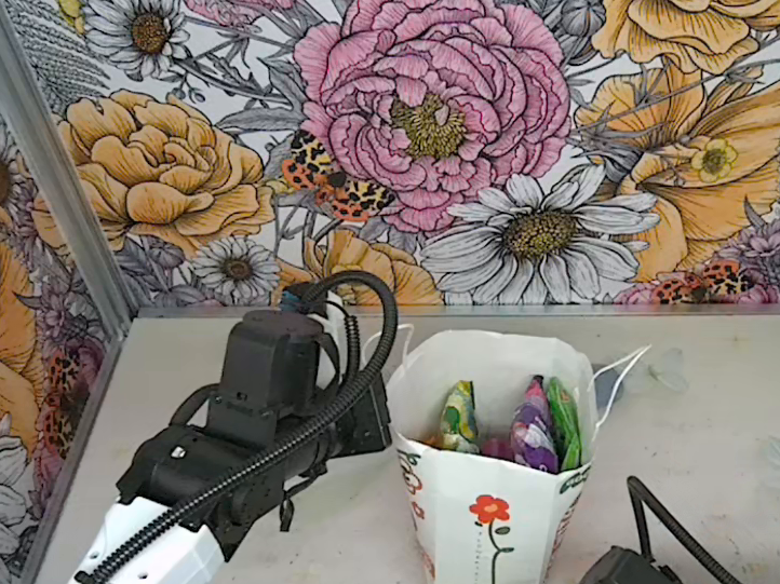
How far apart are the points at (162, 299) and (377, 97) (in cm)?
48.7
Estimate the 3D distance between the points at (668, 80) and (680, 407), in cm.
43.0
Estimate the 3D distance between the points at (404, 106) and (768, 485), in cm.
66.1
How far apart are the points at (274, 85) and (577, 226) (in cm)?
44.0
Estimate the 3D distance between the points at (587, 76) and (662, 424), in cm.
46.0
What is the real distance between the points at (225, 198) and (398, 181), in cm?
23.7
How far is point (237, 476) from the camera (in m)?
0.483
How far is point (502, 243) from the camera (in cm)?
117.6
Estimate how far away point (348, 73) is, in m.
0.979
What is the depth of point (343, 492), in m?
1.024
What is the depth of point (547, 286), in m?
1.245
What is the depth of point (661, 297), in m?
1.270
